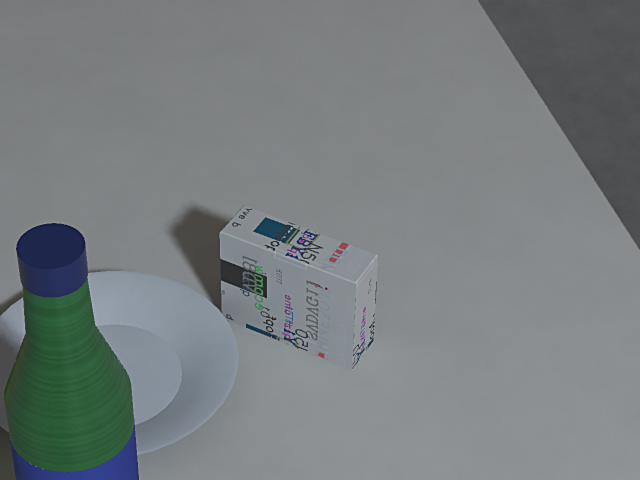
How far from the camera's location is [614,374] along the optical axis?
1.013 metres

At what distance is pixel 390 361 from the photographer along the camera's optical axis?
3.337ft

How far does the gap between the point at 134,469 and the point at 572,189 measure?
426 millimetres

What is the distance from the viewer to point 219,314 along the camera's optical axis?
1.019m

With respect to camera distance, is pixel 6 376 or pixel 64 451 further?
pixel 6 376

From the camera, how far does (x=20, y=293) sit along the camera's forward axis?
1.055 m

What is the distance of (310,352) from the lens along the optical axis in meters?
1.019

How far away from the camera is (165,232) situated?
3.607ft

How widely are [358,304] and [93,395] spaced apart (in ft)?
0.778

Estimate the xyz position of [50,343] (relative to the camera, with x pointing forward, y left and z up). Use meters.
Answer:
(0.763, 0.121, -0.046)

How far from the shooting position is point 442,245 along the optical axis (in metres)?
1.095

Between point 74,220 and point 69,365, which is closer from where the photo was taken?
point 69,365

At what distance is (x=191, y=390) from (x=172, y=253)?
0.421 ft

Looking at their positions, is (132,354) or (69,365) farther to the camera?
(132,354)

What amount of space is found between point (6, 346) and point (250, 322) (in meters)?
0.145

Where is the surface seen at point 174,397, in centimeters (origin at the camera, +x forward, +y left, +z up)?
(98.7, 8.4, -9.1)

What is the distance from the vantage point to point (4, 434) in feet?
3.178
